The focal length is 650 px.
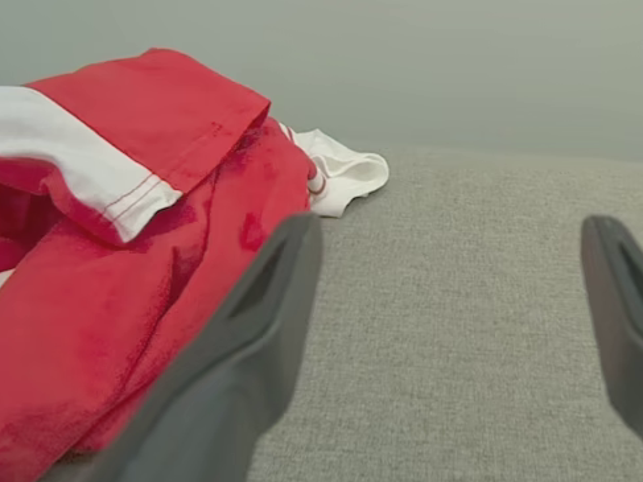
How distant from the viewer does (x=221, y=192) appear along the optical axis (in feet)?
1.134

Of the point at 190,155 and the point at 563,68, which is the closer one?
the point at 190,155

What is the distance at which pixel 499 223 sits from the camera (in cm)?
37.3

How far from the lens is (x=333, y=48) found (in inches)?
30.45

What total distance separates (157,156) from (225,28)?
0.501 metres

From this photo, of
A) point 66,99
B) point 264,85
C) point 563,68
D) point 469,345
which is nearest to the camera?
point 469,345

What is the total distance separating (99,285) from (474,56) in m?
0.592

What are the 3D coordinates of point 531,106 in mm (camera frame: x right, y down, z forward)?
(259, -167, 766)

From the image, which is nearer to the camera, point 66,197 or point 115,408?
point 115,408

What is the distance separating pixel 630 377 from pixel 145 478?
0.057 meters

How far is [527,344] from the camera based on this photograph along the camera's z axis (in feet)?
0.944

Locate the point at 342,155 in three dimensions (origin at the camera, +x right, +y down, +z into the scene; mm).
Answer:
(14, -56, 425)

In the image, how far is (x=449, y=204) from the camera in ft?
1.300

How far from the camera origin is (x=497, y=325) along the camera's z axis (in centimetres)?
29.8

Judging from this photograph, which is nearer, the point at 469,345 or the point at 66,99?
the point at 469,345

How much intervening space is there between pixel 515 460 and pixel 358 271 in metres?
0.132

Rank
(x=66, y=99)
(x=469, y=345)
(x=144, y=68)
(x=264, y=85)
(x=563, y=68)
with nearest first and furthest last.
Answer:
(x=469, y=345)
(x=66, y=99)
(x=144, y=68)
(x=563, y=68)
(x=264, y=85)

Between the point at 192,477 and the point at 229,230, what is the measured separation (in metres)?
0.249

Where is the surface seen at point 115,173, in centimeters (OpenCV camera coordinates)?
(-9.0, -3.1, 30.6)

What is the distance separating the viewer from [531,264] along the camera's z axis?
0.335 metres

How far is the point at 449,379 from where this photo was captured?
274 millimetres

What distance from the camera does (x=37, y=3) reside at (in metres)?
0.811
